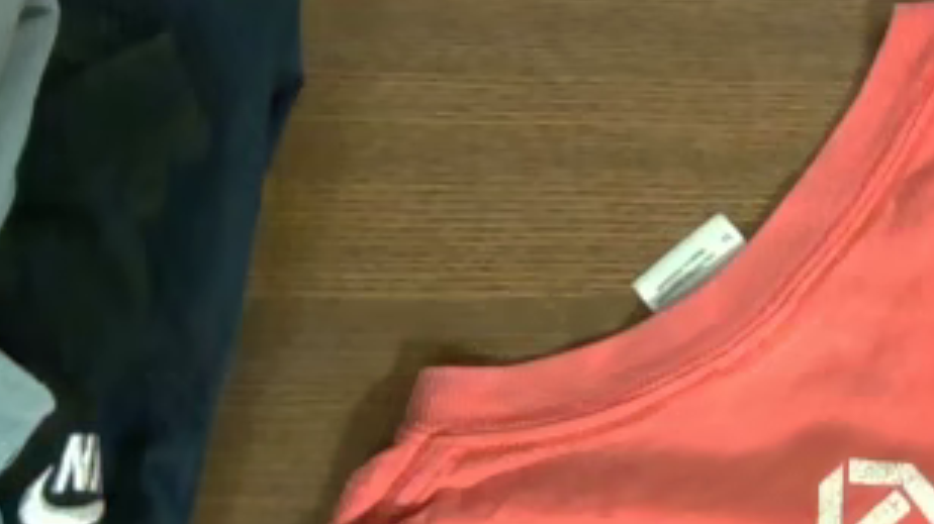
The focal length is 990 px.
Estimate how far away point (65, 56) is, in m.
0.23
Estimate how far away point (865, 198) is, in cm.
28.4
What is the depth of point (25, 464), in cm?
23.2
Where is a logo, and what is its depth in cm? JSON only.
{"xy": [53, 519], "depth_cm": 23.6}
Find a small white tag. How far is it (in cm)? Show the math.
Position in the image: (692, 262)
Opposite edges: (643, 301), (735, 227)
Span in pixels = sqrt((735 - 643)^2 + (301 - 227)^2) = 118 px
Actual span ≈ 3.4 cm
Distance = focal length * actual span / span in pixels = 990 * 3.4 / 118 = 28.5 cm
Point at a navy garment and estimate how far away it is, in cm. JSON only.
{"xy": [119, 258], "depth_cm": 23.8}
